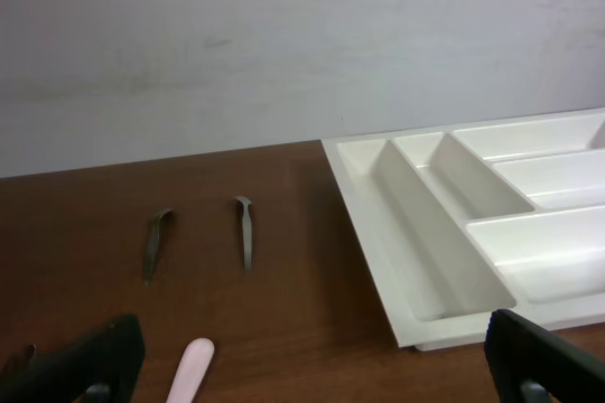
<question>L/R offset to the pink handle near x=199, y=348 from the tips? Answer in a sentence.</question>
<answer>That's 9.0 cm left.</answer>
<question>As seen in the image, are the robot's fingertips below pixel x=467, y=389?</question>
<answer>No.</answer>
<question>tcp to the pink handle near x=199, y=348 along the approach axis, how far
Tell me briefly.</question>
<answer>About 13.0 cm, forward only.</answer>
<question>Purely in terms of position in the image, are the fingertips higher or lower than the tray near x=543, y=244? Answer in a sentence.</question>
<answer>The fingertips are lower in the image.</answer>
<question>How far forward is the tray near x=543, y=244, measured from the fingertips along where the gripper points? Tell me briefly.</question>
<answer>About 22.0 cm, forward only.</answer>
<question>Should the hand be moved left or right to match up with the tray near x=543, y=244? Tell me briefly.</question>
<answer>Going by the photo, right.</answer>
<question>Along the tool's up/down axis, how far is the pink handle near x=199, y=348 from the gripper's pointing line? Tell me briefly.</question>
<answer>15.2 cm down in the tool frame.</answer>
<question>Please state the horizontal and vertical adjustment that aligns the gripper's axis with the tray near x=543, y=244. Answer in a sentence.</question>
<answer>Move 21.5 cm right and 11.5 cm down.</answer>
